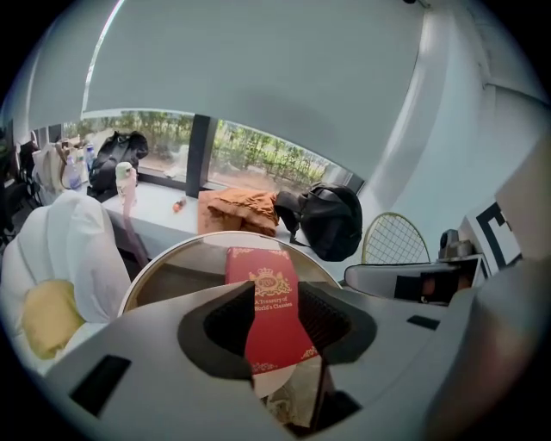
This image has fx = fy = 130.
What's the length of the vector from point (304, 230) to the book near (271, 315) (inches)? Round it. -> 19 inches
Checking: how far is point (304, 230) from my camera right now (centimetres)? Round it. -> 66 centimetres
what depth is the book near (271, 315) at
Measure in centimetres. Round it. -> 22 centimetres
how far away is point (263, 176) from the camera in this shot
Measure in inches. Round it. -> 30 inches
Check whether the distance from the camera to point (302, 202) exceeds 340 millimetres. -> yes
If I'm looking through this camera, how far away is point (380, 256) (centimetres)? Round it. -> 55 centimetres
